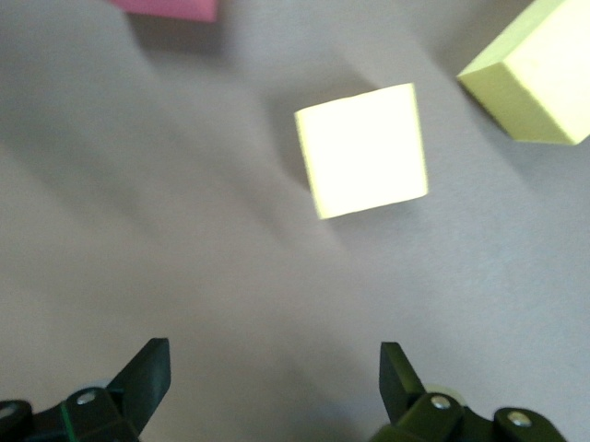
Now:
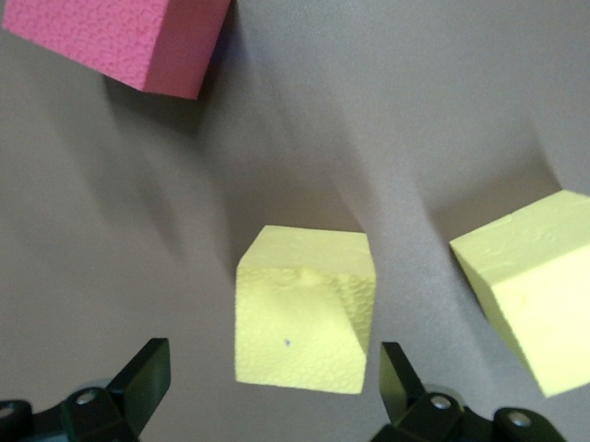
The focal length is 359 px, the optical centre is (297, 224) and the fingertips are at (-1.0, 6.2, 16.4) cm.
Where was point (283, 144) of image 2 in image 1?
[298, 39]
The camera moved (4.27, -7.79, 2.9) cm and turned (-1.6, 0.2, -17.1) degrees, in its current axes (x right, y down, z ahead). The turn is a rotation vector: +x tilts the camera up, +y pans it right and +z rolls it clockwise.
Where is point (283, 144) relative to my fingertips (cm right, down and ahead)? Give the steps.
Match in image 1: (298, 39)
Lens distortion: small
Corrected for the turn = (298, 39) rotated by (1.6, -0.2, 17.1) degrees = (353, 35)
Disparity in y = 35 − 144 = -109 px
Pixels from centre = 35 − 224 = -189 px
Depth = (focal length × move down − pixels from centre × move ahead) / disparity = (359 × (-7.79) − (-189) × 2.9) / (-109) = (-2796.61 − (-548.1)) / (-109) = -2248.51 / (-109) = 20.6 cm
Right of the camera = (x − centre x) × depth / focal length = (283 − 297) × 20.6 / 359 = -0.8 cm
Down from the camera = (y − centre y) × depth / focal length = (144 − 224) × 20.6 / 359 = -4.6 cm
From the fingertips = (right, down, depth) − fingertips = (-0.8, -4.6, 20.6) − (-1.0, 6.2, 16.4) = (0.2, -10.8, 4.2) cm
Between the fingers? no
